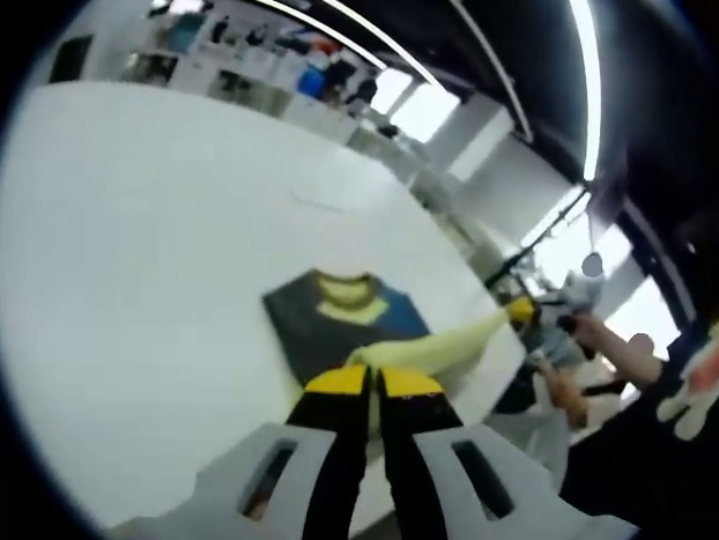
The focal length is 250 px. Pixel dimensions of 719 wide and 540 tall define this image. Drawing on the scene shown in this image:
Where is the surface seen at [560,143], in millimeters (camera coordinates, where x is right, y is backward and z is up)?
(3575, -2855, 2251)

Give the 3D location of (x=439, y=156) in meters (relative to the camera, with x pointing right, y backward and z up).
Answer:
(1.474, -4.046, 2.100)

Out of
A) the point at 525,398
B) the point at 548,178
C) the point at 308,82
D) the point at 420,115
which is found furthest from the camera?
the point at 420,115

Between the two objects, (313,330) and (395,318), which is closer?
(313,330)

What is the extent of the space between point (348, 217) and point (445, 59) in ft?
17.482

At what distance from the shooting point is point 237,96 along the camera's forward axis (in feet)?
9.940

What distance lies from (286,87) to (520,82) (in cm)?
348.1

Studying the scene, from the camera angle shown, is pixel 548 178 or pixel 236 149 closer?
pixel 236 149

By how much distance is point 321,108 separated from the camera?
1983 millimetres

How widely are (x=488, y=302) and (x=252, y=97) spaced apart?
4.713m

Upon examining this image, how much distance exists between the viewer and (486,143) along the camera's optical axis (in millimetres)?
3688

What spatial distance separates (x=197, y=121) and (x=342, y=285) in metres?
0.617

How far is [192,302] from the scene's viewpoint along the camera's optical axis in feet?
0.779

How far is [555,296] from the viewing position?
0.358 m

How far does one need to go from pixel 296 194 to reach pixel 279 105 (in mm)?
2274

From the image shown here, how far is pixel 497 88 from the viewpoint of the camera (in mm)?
2978

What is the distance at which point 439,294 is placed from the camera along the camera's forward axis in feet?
2.037

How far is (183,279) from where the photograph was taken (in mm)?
245

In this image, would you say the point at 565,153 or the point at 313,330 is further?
the point at 565,153

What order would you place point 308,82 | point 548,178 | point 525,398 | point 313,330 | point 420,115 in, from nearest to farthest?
point 313,330 → point 525,398 → point 308,82 → point 548,178 → point 420,115

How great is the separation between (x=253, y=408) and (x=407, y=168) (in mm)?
2630

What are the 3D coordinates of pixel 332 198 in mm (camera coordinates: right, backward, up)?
(-73, -632, 190)

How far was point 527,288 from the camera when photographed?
32.07 inches
